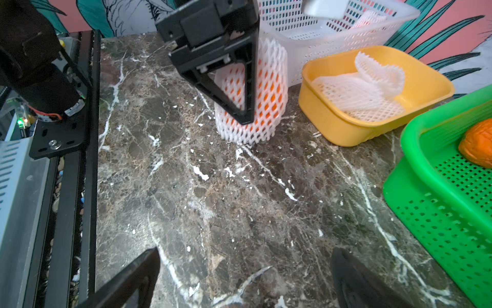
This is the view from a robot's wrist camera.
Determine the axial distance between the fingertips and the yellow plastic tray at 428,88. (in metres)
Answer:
0.274 metres
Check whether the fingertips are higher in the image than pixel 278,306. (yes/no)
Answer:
Yes
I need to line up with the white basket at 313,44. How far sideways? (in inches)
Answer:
4.5 inches to the right
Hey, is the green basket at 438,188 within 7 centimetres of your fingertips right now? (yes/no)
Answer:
No
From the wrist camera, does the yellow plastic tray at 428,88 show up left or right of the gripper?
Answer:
Right
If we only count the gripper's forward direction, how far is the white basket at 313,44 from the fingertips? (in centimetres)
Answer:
27.6 centimetres
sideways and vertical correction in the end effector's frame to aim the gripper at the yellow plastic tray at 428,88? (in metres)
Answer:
0.333 metres to the right, 0.055 metres up
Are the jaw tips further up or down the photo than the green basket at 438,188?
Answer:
Down
